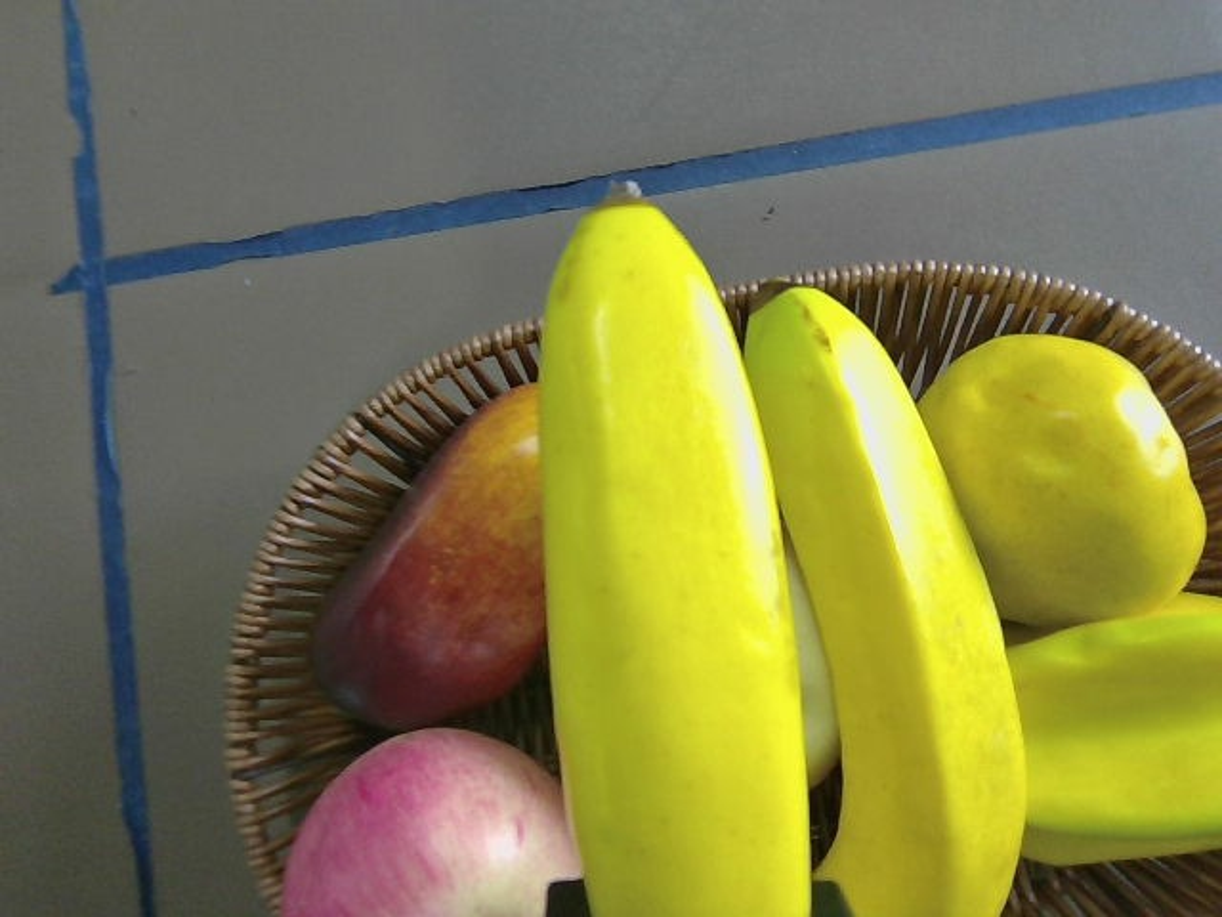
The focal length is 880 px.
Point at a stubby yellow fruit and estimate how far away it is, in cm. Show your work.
Pixel: (1058, 444)
Edges: (1015, 334), (1125, 615)
Size in the image = √((1125 − 1015)² + (615 − 334)²) = 302 px
Real size ≈ 7.3 cm
Depth = focal length × real size / size in the image = 880 × 7.3 / 302 = 21.3 cm
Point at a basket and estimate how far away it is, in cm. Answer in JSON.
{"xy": [291, 740], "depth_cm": 27.1}
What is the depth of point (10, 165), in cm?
33.1
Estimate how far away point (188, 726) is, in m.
0.309
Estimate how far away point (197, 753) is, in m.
0.308
